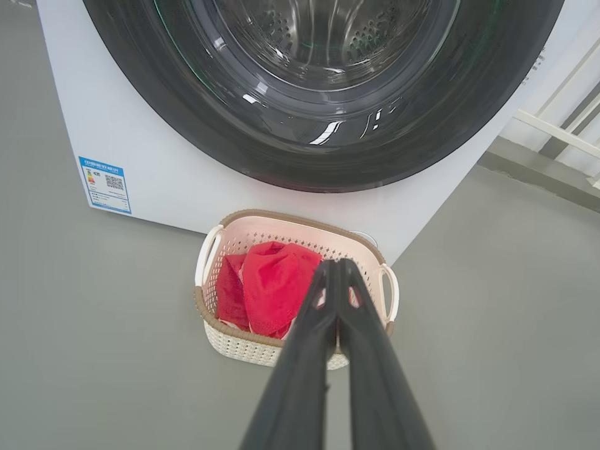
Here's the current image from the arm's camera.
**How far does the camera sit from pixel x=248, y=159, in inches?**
about 16.5 inches

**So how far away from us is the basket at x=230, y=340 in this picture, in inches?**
about 15.3 inches

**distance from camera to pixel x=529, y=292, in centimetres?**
about 75.5 centimetres

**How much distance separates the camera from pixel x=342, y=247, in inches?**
about 21.8 inches

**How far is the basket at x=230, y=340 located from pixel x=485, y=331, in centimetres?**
about 55.8 centimetres

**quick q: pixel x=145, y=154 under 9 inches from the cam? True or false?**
false

